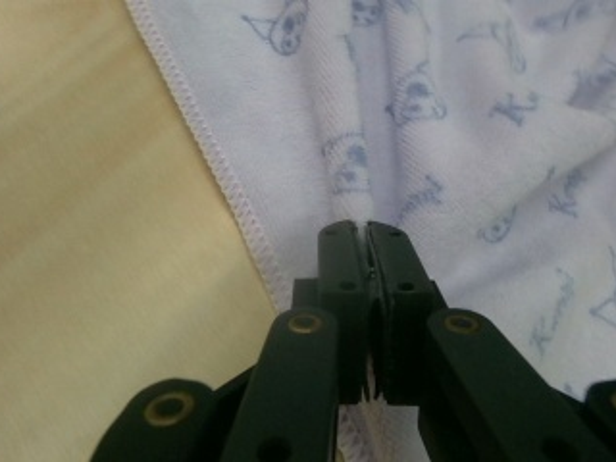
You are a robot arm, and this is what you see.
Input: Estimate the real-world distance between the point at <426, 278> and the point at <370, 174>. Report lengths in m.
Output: 0.049
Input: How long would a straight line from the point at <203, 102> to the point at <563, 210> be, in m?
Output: 0.124
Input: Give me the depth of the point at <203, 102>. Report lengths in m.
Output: 0.115
